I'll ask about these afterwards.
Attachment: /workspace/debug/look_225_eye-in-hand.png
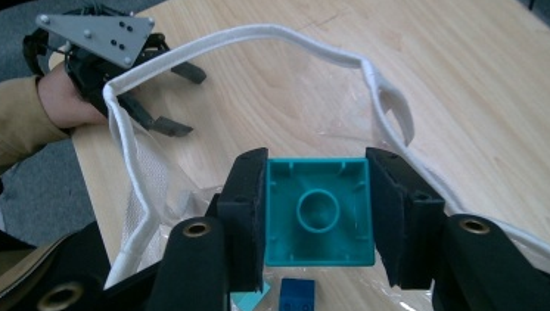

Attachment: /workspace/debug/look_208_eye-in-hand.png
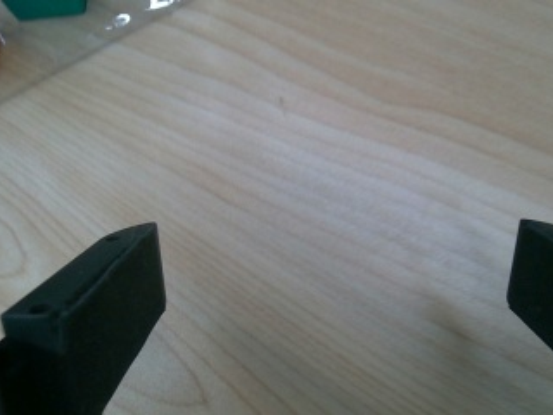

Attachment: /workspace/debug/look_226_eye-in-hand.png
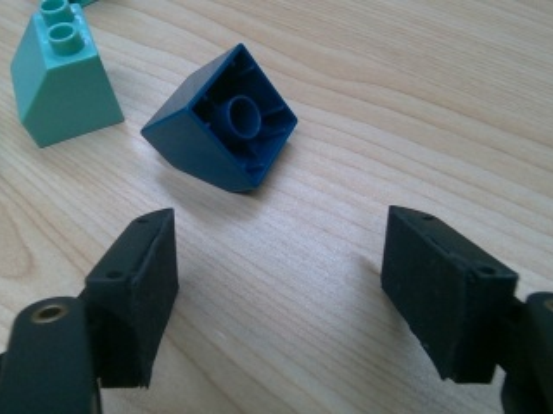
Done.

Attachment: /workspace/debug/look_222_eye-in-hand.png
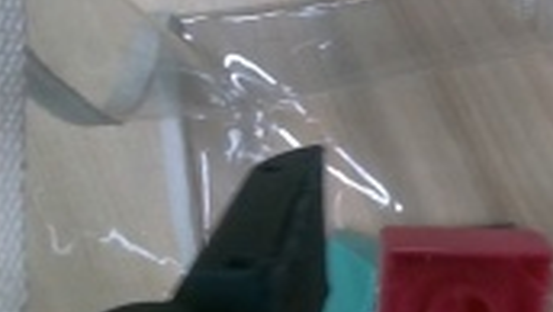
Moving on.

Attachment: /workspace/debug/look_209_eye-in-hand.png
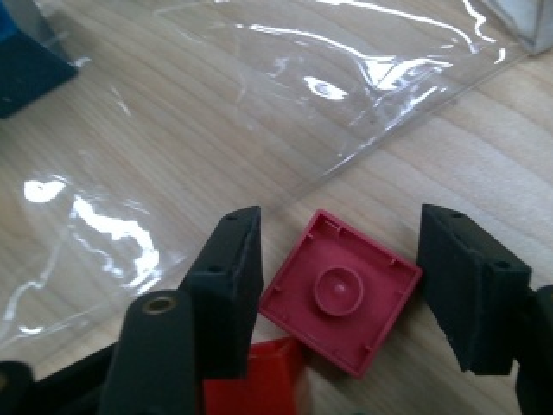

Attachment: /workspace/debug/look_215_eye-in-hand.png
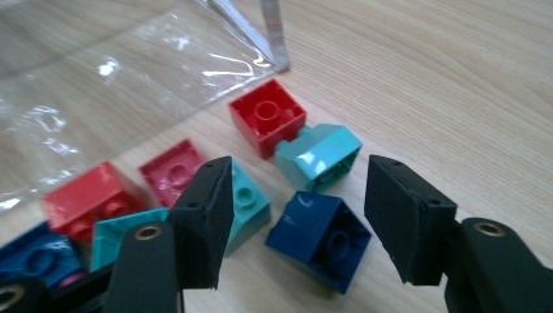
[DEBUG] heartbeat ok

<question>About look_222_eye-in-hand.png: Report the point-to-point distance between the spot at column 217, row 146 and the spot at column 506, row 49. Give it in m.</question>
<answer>roughly 0.104 m</answer>
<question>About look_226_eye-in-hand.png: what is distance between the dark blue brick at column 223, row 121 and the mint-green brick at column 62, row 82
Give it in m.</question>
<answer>roughly 0.054 m</answer>
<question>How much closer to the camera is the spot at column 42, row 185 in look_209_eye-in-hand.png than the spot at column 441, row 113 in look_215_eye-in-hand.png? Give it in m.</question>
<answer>0.044 m</answer>
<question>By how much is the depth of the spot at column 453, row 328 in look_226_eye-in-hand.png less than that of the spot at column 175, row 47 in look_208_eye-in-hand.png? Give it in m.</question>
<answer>0.101 m</answer>
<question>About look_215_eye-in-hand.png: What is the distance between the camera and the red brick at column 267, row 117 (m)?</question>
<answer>roughly 0.163 m</answer>
